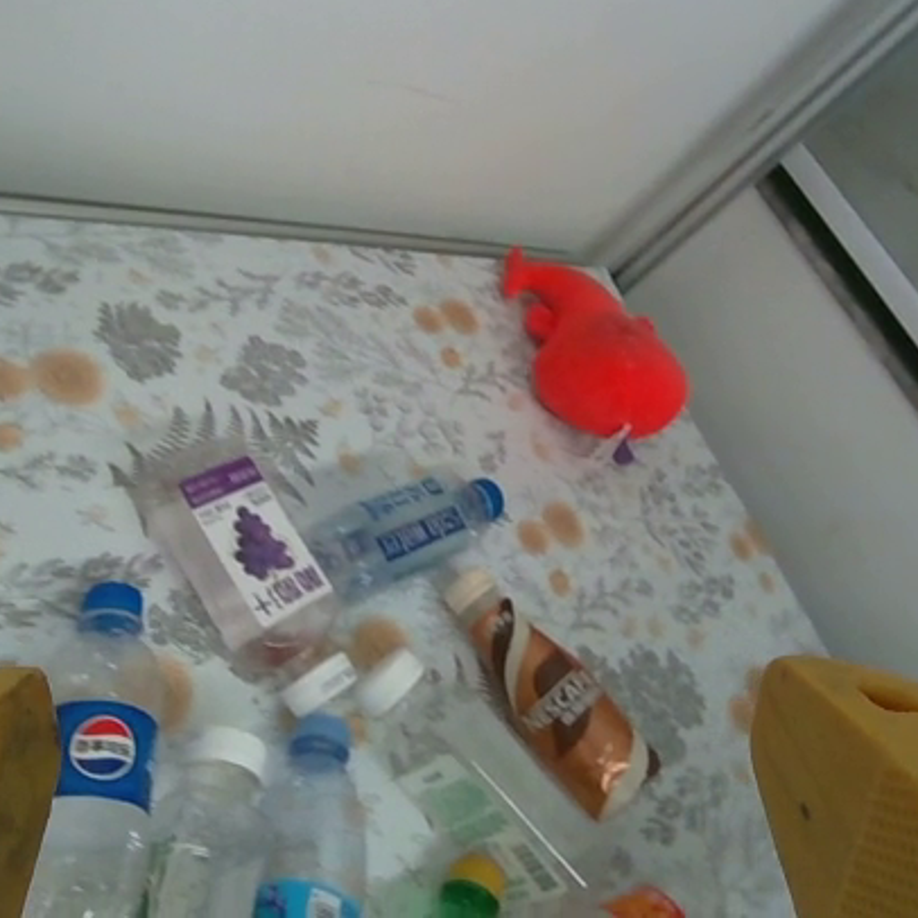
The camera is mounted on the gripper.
Input: If the green bottle seen at (x=482, y=873) tows the blue-capped bottle seen at (x=313, y=878) behind it, which way is the pair heading in the image, right or left?
Output: right
Input: If a cursor that belongs on the green bottle seen at (x=482, y=873) sat on the blue-capped bottle seen at (x=313, y=878) instead, which way would it be off, right or left?
Output: left
